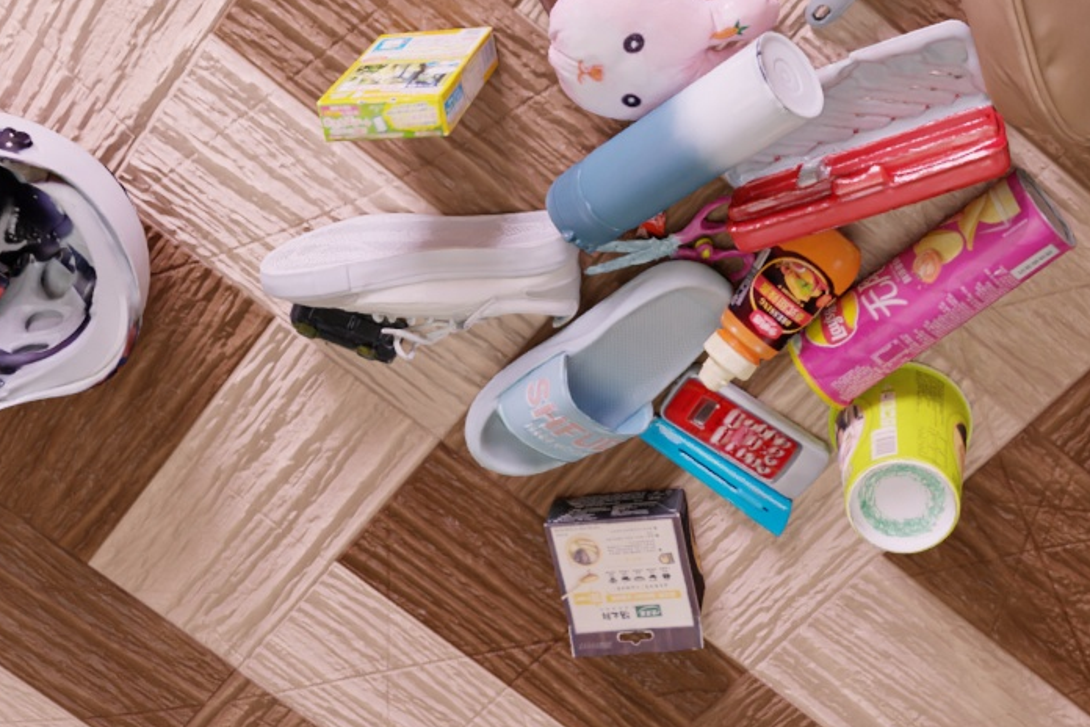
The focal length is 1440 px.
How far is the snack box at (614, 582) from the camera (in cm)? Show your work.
Edges: (625, 491), (624, 654)
Real size across the line of sight ≈ 13.4 cm
Size in the image = √((625 - 624)² + (654 - 491)²) = 163 px
Distance = focal length × real size / size in the image = 1440 × 13.4 / 163 = 118.4 cm
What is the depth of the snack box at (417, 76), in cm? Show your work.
Edges: (320, 97), (484, 86)
Real size across the line of sight ≈ 11.3 cm
Size in the image = √((484 - 320)² + (97 - 86)²) = 164 px
Distance = focal length × real size / size in the image = 1440 × 11.3 / 164 = 99.2 cm
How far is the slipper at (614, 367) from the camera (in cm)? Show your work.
Edges: (478, 464), (732, 290)
Real size across the line of sight ≈ 23.3 cm
Size in the image = √((732 - 478)² + (464 - 290)²) = 308 px
Distance = focal length × real size / size in the image = 1440 × 23.3 / 308 = 108.9 cm
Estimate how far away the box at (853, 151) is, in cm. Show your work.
Edges: (723, 227), (1007, 138)
Real size across the line of sight ≈ 20.5 cm
Size in the image = √((1007 - 723)² + (227 - 138)²) = 298 px
Distance = focal length × real size / size in the image = 1440 × 20.5 / 298 = 99.1 cm
